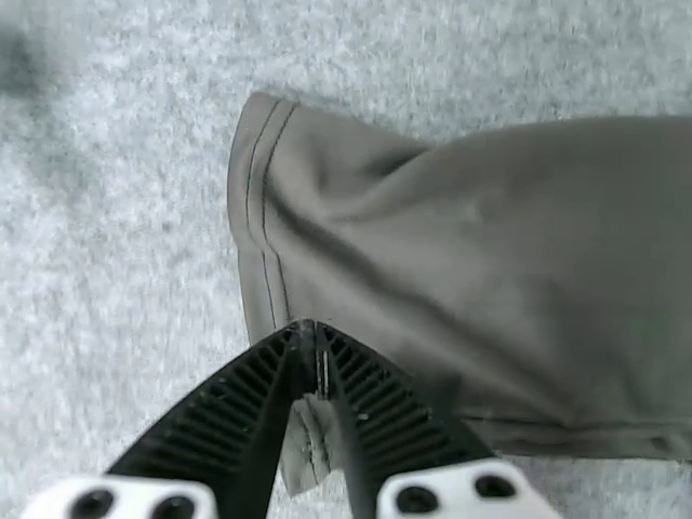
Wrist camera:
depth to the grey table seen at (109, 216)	209 mm
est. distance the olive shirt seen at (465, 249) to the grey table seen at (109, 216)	147 mm
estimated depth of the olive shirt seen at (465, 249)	185 mm
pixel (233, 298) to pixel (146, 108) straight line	86 mm
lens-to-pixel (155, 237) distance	211 mm
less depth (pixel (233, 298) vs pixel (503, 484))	pixel (503, 484)
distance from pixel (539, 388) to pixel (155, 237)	171 mm
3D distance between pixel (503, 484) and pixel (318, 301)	127 mm
